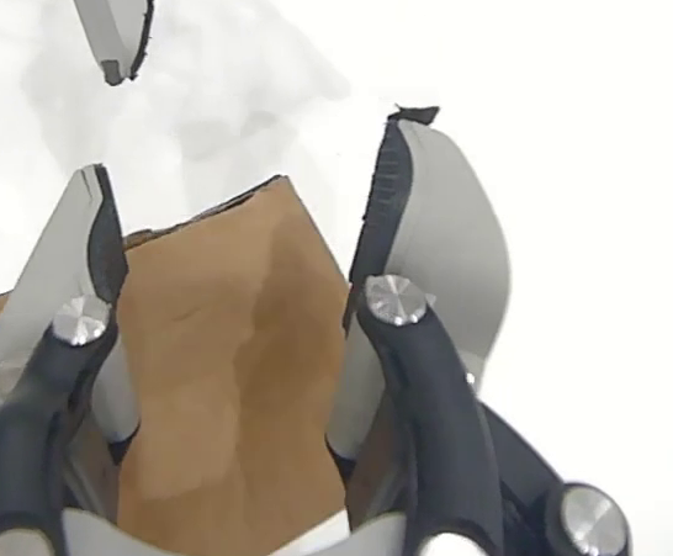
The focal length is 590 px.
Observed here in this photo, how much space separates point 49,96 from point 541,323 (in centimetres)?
22.9

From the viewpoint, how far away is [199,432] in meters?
0.130

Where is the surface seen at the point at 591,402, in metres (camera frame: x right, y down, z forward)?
(0.105, 0.052, 0.275)

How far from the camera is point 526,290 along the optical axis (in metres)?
0.276

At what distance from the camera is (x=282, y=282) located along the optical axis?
0.463 ft

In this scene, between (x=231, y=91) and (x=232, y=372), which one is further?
(x=231, y=91)

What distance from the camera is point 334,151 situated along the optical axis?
258mm

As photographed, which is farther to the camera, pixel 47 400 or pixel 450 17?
pixel 450 17

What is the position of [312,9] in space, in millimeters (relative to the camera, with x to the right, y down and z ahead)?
(-12, -126, 268)

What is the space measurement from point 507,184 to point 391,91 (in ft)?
0.224

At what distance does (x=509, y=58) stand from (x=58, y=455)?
28.7cm

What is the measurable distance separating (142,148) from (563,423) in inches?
8.16

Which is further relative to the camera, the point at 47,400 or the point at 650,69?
the point at 650,69

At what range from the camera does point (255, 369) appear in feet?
0.448

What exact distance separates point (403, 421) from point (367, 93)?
21.5 centimetres

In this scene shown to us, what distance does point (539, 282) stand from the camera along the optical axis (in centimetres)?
27.9

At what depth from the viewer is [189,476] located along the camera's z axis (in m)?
0.128

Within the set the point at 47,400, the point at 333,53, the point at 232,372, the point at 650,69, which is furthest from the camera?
the point at 650,69

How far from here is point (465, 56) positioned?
290 mm

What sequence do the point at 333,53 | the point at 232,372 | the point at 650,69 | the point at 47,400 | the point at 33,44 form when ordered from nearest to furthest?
the point at 47,400 → the point at 232,372 → the point at 33,44 → the point at 333,53 → the point at 650,69

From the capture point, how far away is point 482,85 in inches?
11.41

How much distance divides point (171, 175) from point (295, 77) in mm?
73

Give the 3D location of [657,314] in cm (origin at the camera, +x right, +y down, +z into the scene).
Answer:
(14.4, 1.7, 29.5)
